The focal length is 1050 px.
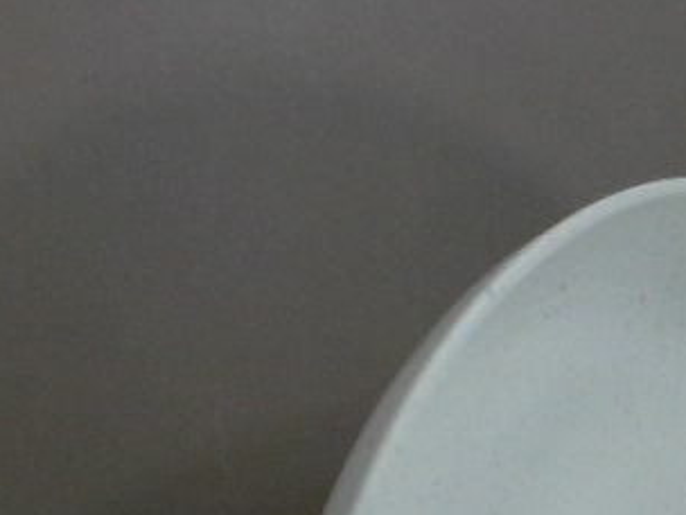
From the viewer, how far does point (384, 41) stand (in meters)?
0.281

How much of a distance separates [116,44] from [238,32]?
0.032 metres

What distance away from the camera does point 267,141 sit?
0.263 m

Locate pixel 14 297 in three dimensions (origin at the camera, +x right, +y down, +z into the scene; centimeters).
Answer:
(-7.4, 0.9, 23.1)

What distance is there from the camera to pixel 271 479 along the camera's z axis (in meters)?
0.252

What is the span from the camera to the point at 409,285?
0.905 ft

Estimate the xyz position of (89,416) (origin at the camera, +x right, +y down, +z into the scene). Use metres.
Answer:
(-0.058, 0.036, 0.235)

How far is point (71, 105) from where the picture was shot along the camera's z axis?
24.1 cm

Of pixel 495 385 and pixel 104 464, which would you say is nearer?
pixel 495 385

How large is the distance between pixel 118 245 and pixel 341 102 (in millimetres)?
71

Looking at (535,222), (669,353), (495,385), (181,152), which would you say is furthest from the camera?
(535,222)

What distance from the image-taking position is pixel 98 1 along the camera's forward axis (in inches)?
9.72

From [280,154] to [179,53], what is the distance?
3.6 cm

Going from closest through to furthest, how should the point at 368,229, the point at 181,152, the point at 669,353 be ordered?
the point at 669,353 → the point at 181,152 → the point at 368,229

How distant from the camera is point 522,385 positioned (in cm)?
20.8

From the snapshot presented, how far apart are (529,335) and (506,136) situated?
9.9 centimetres

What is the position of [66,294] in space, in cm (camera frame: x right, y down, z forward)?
(-6.3, 0.9, 23.6)

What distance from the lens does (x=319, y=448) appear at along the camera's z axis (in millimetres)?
259

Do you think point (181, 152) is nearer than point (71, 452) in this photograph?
No

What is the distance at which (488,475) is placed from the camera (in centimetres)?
20.4

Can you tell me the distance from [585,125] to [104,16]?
0.456 ft

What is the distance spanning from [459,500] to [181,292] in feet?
0.280

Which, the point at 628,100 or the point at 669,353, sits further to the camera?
the point at 628,100
